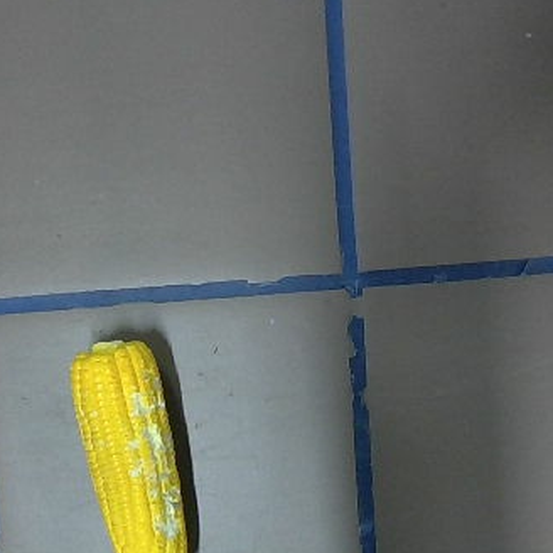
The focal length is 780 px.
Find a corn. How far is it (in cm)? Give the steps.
Location: (120, 410)
Endpoints: (96, 497), (179, 480)
Span in pixels = sqrt((179 - 96)**2 + (497 - 480)**2) = 85 px
Actual span ~ 4.8 cm
Depth = focal length * actual span / span in pixels = 780 * 4.8 / 85 = 44.0 cm
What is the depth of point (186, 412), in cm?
48.4
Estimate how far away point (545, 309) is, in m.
0.467
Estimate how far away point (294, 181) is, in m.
0.459
